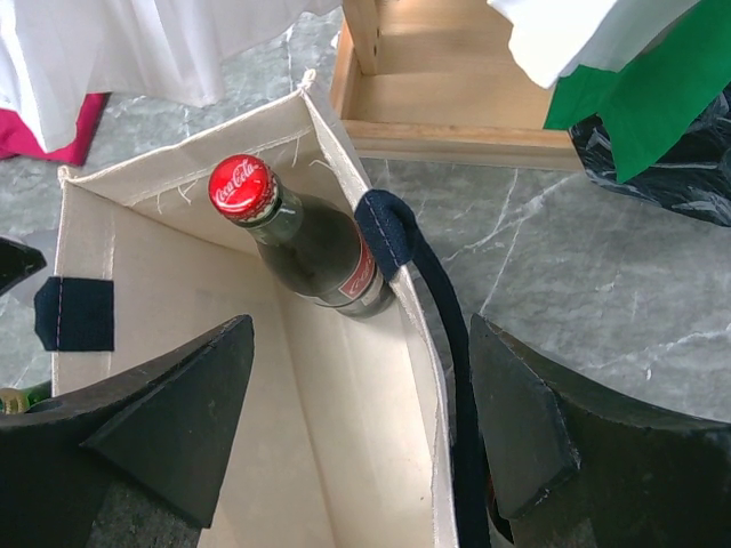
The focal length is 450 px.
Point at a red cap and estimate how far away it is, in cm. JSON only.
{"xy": [242, 187], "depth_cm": 18.0}
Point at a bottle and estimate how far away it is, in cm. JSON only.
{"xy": [311, 244], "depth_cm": 23.6}
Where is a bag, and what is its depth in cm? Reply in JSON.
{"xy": [338, 462], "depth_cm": 42.5}
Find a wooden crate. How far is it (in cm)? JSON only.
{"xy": [430, 86], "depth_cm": 48.1}
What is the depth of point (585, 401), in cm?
7.8
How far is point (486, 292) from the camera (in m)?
0.44
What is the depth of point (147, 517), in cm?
8.2
